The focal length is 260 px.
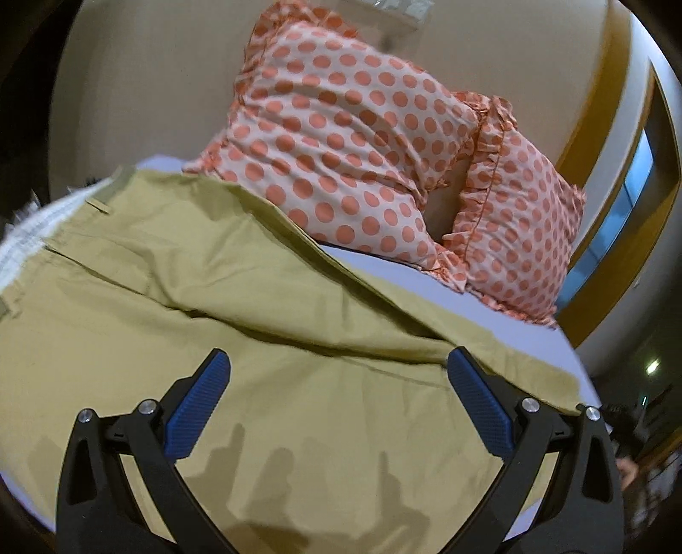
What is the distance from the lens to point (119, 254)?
185 mm

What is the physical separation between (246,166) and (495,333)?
0.490 metres

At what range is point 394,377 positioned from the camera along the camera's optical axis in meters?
0.241

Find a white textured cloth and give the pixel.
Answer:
[30, 230]

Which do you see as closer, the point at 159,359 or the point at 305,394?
the point at 159,359

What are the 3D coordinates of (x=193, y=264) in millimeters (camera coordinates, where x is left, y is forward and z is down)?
(142, 224, -14)

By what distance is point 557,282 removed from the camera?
1.579ft

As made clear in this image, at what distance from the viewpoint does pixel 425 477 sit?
0.540 feet

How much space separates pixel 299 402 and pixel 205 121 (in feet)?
1.777

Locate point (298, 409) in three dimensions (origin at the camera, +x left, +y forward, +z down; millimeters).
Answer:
(32, 180, 99)

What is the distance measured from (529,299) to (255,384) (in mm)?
578

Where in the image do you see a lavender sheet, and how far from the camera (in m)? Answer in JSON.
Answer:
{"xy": [503, 324], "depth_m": 0.450}

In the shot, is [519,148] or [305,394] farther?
[519,148]

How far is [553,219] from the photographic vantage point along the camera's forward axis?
432mm

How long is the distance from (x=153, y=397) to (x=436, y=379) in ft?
0.868

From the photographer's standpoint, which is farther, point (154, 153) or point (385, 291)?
point (154, 153)

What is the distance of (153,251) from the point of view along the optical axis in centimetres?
20.0

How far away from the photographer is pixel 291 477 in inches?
5.37

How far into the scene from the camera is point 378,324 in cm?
26.5
